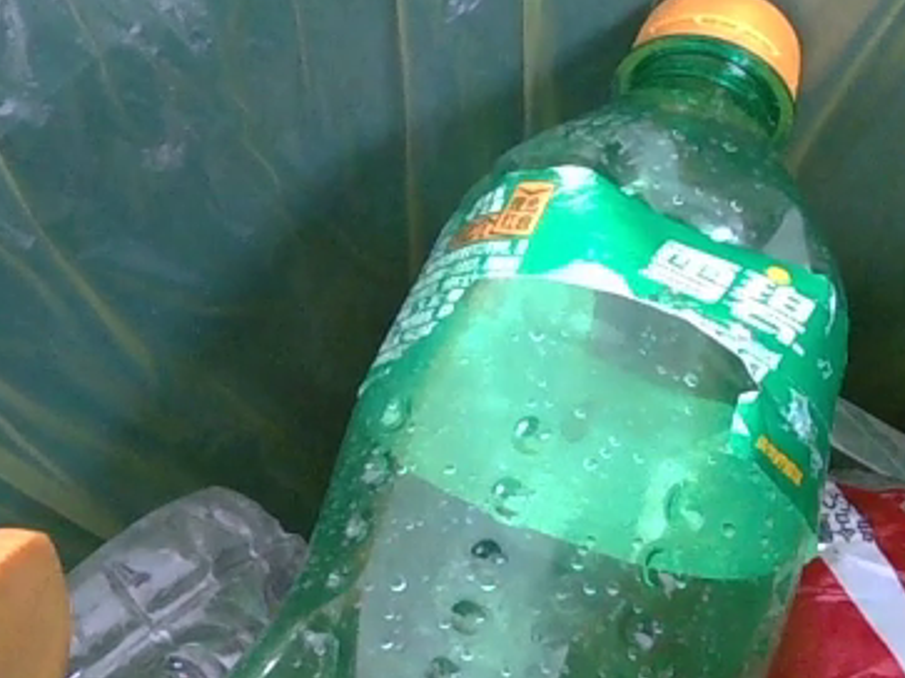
Query: If this photo were rotated 180 degrees, which would then sit nearer the bottom edge, the dimpled green bottle at pixel (x=614, y=464) or the orange cap at pixel (x=724, y=28)?
Options: the dimpled green bottle | the orange cap
Result: the orange cap
Query: If the rule is 'grab the orange cap at pixel (x=724, y=28) unless it is farther from the camera than the dimpled green bottle at pixel (x=614, y=464)', should the orange cap at pixel (x=724, y=28) be grabbed?
Options: yes | no
Result: no
Query: Assuming they are the same real size, which would fill less of this camera's frame, the dimpled green bottle at pixel (x=614, y=464) or the crinkled translucent liner?
Options: the crinkled translucent liner | the dimpled green bottle
Result: the crinkled translucent liner
Query: Which side edge of the image does the orange cap at pixel (x=724, y=28) manage to be nearer to than the crinkled translucent liner, right or left?
Options: left | right
Result: right
Query: If the image were rotated 180 degrees, which side of the dimpled green bottle at pixel (x=614, y=464) would the crinkled translucent liner be on, left or right?
Options: right | left
Result: right
